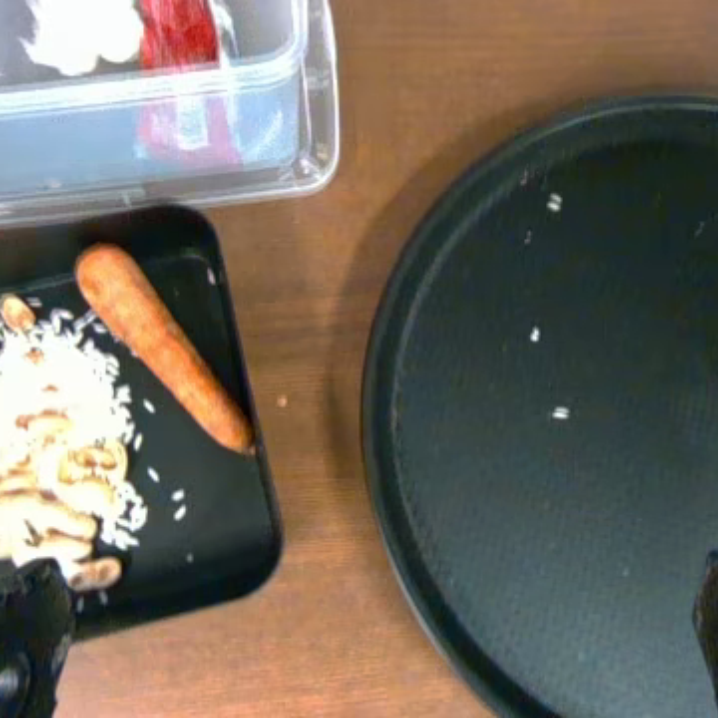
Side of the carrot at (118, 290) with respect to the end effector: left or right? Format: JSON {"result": "left"}
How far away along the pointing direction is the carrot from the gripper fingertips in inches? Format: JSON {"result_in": 9}
